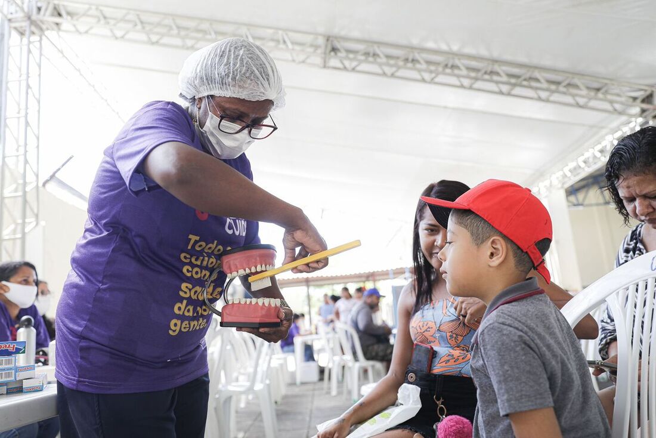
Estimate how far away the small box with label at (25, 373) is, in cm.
135.4
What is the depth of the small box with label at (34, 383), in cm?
136.0
